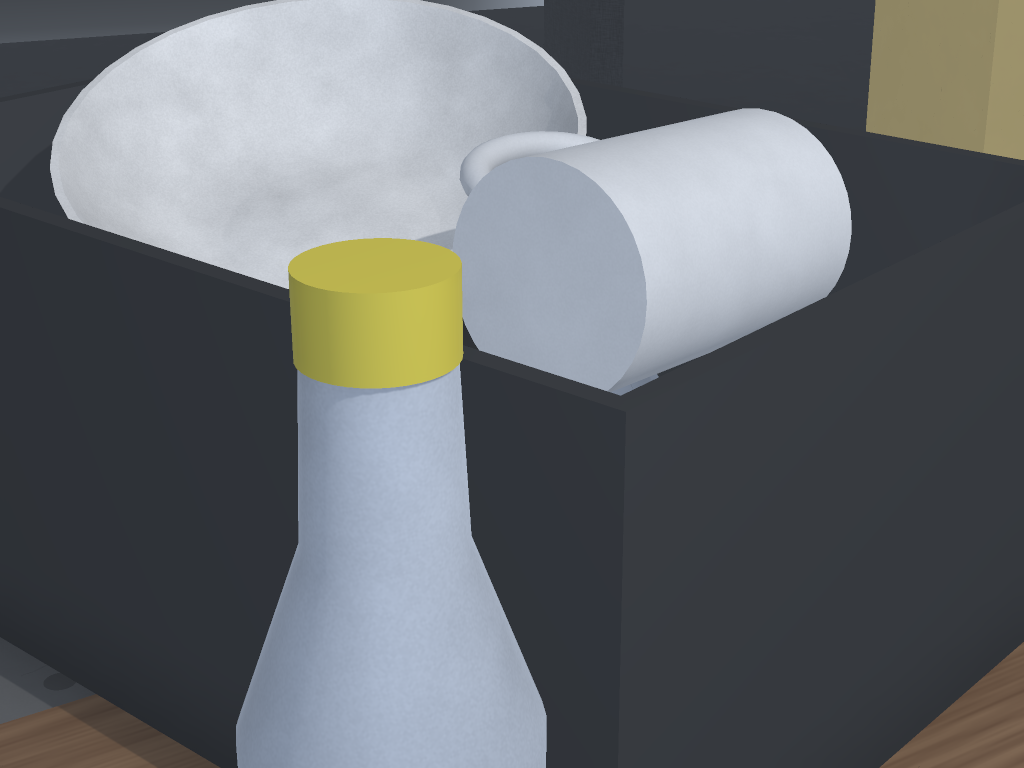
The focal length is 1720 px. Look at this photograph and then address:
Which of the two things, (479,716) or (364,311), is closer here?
(364,311)

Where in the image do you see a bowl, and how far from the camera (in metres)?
(300,128), 0.679 metres

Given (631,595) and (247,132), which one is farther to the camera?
(247,132)

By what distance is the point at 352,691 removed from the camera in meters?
0.306

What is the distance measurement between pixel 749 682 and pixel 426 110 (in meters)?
0.295

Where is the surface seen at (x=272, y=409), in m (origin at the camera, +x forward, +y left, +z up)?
(0.480, 0.067, -0.007)

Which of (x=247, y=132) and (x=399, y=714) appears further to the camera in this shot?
(x=247, y=132)

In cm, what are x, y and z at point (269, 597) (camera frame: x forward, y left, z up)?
(50.8, 7.1, -6.3)

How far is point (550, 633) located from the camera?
16.96 inches

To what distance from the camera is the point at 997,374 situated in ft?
1.790

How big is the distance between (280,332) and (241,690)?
0.422 ft

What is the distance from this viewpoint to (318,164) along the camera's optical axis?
671mm

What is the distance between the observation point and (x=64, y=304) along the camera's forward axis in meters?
0.535

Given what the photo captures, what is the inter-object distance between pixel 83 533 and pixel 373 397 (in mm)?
304

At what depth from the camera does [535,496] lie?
0.420 metres

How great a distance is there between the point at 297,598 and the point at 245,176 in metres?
0.377

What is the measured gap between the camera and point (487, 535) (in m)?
0.436

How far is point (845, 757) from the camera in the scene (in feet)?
1.742
